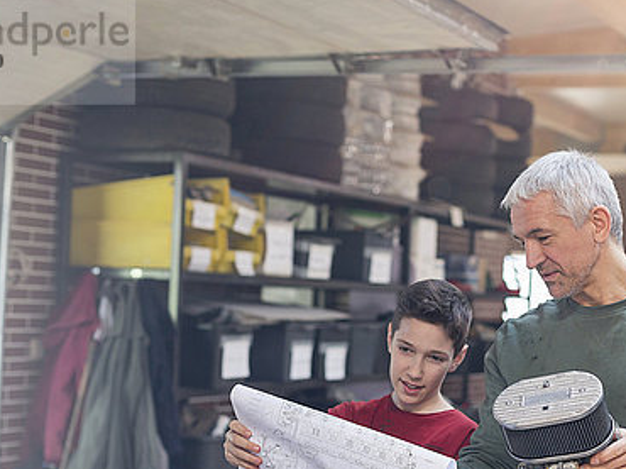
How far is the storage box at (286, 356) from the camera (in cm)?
514.5
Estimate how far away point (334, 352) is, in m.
5.482
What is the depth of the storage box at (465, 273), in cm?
693.8
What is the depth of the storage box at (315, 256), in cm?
544.9
